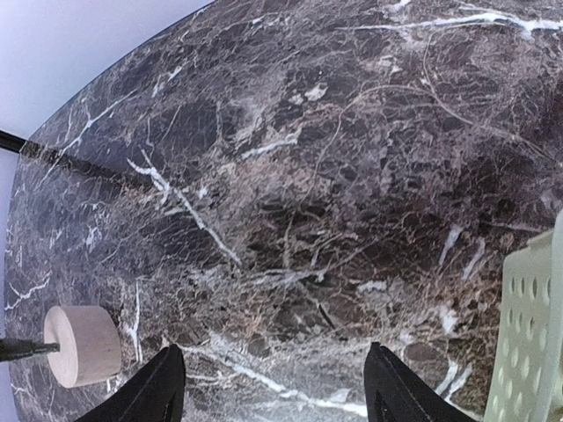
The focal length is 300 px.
Input: What distance separates the spot at pixel (210, 317) from the camera?
Output: I'd say 19.7 cm.
Input: For the spot at pixel (396, 275) and the spot at pixel (47, 330), whose distance to the camera is larger?
Output: The spot at pixel (47, 330) is farther.
Input: When you look at this picture and think about how far things are from the camera, which would you say is nearer, the spot at pixel (82, 265) or the spot at pixel (74, 325)?
Output: Going with the spot at pixel (74, 325).
Input: Farther one, the spot at pixel (209, 111) or the spot at pixel (115, 177)?
Output: The spot at pixel (115, 177), it's more distant.
